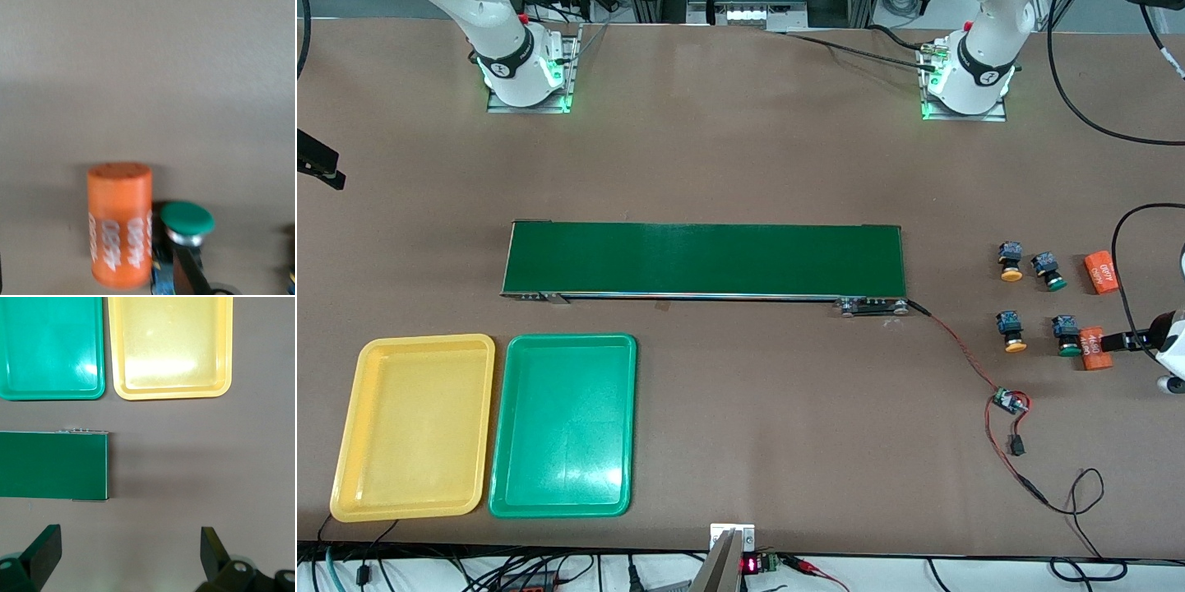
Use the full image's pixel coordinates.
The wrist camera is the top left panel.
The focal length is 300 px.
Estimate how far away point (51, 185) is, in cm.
23.9
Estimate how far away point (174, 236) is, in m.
0.21
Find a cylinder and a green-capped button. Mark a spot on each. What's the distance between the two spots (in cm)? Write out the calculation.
Cylinder: pixel (120, 225), depth ≈ 19.8 cm
Green-capped button: pixel (185, 219), depth ≈ 21.3 cm
Gap in the image plane ≈ 4.7 cm
Depth gap = 21.3 - 19.8 = 1.5 cm
Distance = sqrt(gap in the image plane^2 + depth gap^2) = sqrt(4.7^2 + 1.5^2) = 4.9 cm
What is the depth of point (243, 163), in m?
0.23
